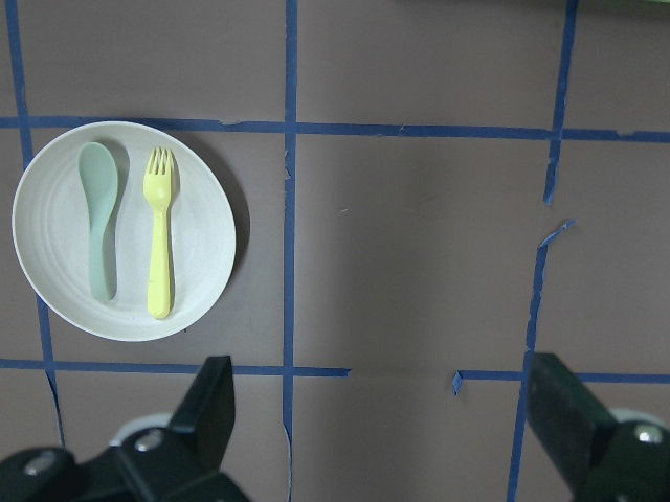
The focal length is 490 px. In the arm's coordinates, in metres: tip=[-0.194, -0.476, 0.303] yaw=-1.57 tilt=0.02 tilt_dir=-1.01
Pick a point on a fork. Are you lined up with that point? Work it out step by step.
Fork: at (159, 166)
Where the gripper would land: (356, 228)
Error right in the picture ≈ -0.172 m
Error up in the picture ≈ 0.060 m
Picture right, in the arm's axes = (cos(yaw), sin(yaw)) = (cos(-1.57), sin(-1.57)) = (0.001, -1.000)
Picture up, in the arm's axes = (-sin(yaw), cos(yaw)) = (1.000, 0.001)
Move = error right × picture right + error up × picture up = -0.172 × (0.001, -1.000) + 0.060 × (1.000, 0.001) = (0.060, 0.172) m
Goal = tip + move = (-0.194, -0.476) + (0.060, 0.172) = (-0.134, -0.304) m
Length of the move = √(0.060² + 0.172²) = 0.182 m
Lined up (within 0.02 m)? 0.182 ≥ 0.02, so no
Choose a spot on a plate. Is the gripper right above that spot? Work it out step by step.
Plate: at (49, 213)
Where the gripper would land: (356, 228)
Error right in the picture ≈ -0.279 m
Error up in the picture ≈ 0.020 m
Picture right, in the arm's axes = (cos(yaw), sin(yaw)) = (cos(-1.57), sin(-1.57)) = (0.001, -1.000)
Picture up, in the arm's axes = (-sin(yaw), cos(yaw)) = (1.000, 0.001)
Move = error right × picture right + error up × picture up = -0.279 × (0.001, -1.000) + 0.020 × (1.000, 0.001) = (0.020, 0.279) m
Goal = tip + move = (-0.194, -0.476) + (0.020, 0.279) = (-0.174, -0.197) m
Length of the move = √(0.020² + 0.279²) = 0.280 m
Lined up (within 0.02 m)? 0.280 ≥ 0.02, so no
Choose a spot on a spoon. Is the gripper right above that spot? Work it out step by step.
Spoon: at (98, 173)
Where the gripper would land: (356, 228)
Error right in the picture ≈ -0.224 m
Error up in the picture ≈ 0.056 m
Picture right, in the arm's axes = (cos(yaw), sin(yaw)) = (cos(-1.57), sin(-1.57)) = (0.001, -1.000)
Picture up, in the arm's axes = (-sin(yaw), cos(yaw)) = (1.000, 0.001)
Move = error right × picture right + error up × picture up = -0.224 × (0.001, -1.000) + 0.056 × (1.000, 0.001) = (0.056, 0.224) m
Goal = tip + move = (-0.194, -0.476) + (0.056, 0.224) = (-0.138, -0.252) m
Length of the move = √(0.056² + 0.224²) = 0.231 m
Lined up (within 0.02 m)? 0.231 ≥ 0.02, so no
